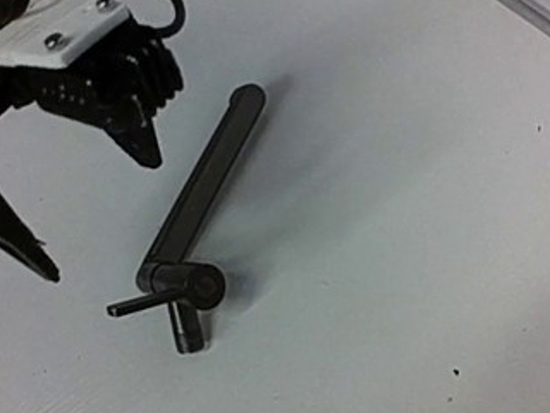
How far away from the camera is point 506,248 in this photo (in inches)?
16.59

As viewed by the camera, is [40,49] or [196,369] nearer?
[40,49]

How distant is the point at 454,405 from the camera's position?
0.372 meters

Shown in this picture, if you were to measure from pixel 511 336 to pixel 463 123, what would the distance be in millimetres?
187

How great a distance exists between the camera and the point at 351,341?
403mm

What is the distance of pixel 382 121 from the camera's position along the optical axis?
0.492m

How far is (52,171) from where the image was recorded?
1.669 ft

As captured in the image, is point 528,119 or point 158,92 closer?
point 158,92

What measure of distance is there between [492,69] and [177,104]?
0.946ft

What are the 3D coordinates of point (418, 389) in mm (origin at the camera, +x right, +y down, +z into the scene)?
(97, 124, 381)

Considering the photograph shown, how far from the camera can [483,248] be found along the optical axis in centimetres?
42.4

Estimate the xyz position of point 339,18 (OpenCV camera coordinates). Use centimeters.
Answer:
(6.2, -18.4, 55.8)

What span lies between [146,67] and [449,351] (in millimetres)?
297

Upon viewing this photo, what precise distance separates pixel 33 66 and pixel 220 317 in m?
0.269

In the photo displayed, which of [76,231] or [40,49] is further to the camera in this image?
[76,231]

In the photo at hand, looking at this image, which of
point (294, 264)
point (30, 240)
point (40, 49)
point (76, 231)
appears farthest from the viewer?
point (76, 231)

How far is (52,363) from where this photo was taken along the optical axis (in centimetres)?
42.0

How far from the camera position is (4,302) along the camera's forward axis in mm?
451

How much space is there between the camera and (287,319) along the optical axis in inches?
16.41

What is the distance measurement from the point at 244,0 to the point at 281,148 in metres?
0.195

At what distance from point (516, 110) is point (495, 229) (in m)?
0.120

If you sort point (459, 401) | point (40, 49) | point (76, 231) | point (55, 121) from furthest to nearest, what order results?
point (55, 121), point (76, 231), point (459, 401), point (40, 49)

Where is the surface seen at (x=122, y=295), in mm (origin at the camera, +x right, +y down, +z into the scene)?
(-117, 68, 441)
